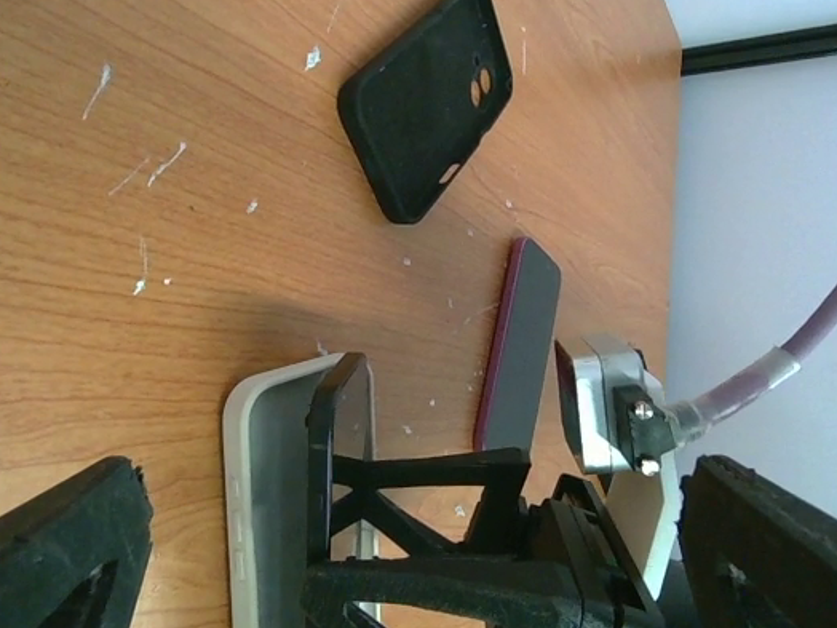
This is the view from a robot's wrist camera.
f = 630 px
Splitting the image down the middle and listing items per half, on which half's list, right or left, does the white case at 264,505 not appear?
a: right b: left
a

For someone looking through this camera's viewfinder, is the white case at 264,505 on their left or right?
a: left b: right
a

